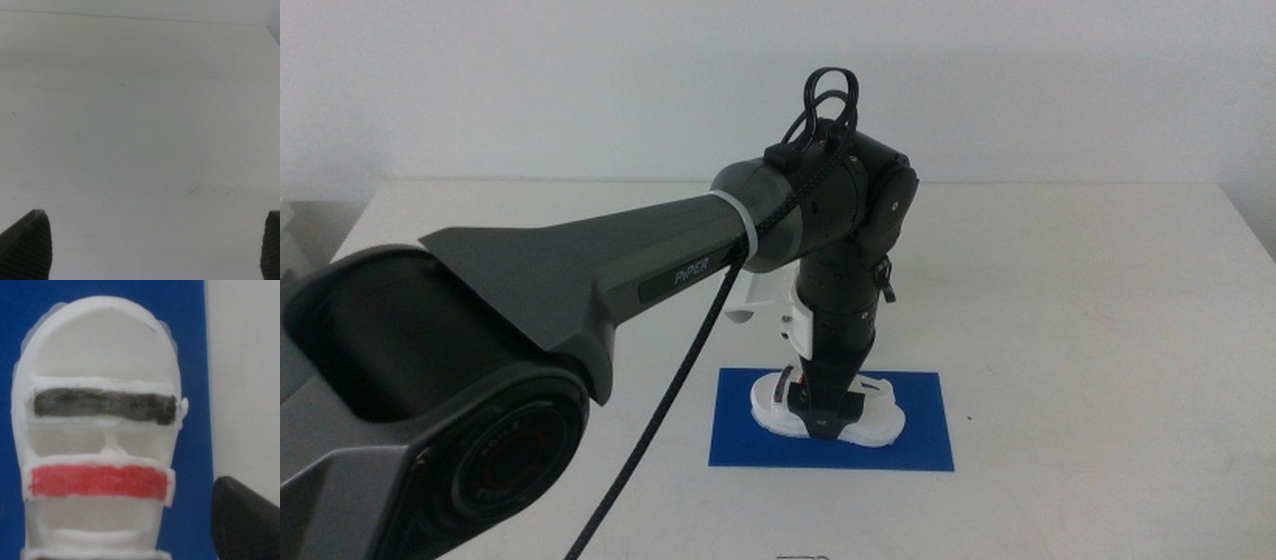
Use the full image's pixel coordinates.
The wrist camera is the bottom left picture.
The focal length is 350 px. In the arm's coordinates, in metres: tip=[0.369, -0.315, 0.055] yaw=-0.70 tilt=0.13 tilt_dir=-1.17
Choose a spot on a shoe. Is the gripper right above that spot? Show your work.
Shoe: at (99, 442)
Going straight down, the gripper lands at: (108, 511)
Error right in the picture ≈ -0.004 m
Error up in the picture ≈ 0.031 m
Picture right, in the arm's axes = (cos(yaw), sin(yaw)) = (cos(-0.70), sin(-0.70)) = (0.765, -0.644)
Picture up, in the arm's axes = (-sin(yaw), cos(yaw)) = (0.644, 0.765)
Move = error right · picture right + error up · picture up = -0.004 · (0.765, -0.644) + 0.031 · (0.644, 0.765) = (0.017, 0.026) m
New position = tip + move = (0.369, -0.315) + (0.017, 0.026) = (0.386, -0.289) m
Length of the move = √(0.017² + 0.026²) = 0.031 m
Lined up (within 0.02 m)? 0.031 ≥ 0.02, so no
